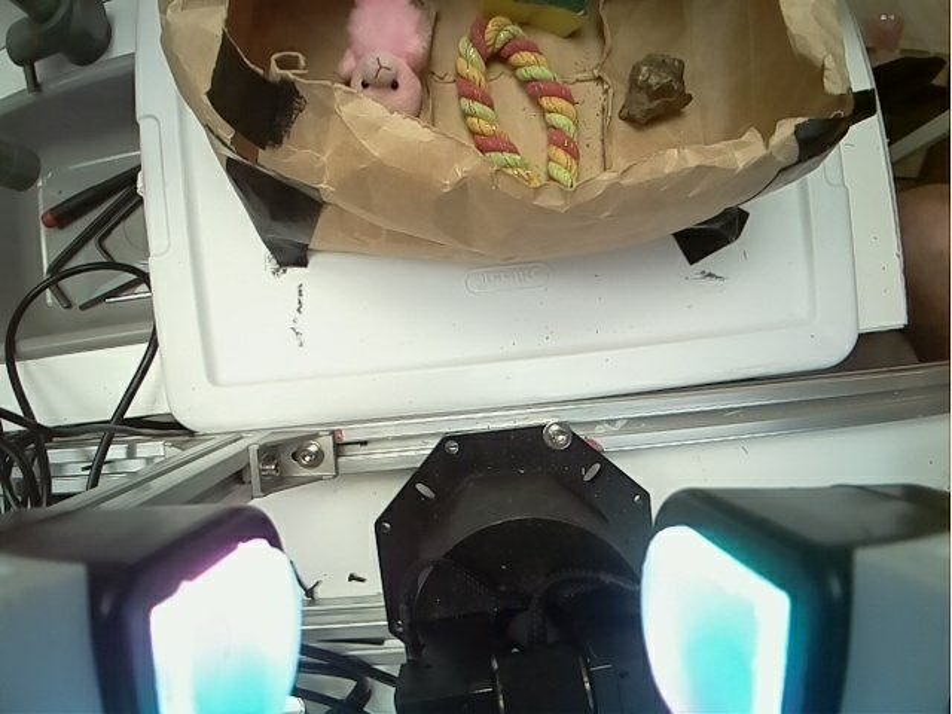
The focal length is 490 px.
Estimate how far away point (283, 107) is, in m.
0.170
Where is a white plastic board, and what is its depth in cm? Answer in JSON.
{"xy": [519, 327], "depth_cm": 28.5}
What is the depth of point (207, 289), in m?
0.291
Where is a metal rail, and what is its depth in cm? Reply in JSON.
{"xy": [744, 408], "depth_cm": 28.8}
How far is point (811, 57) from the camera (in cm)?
16.8
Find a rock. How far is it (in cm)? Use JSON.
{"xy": [655, 87], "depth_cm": 25.3}
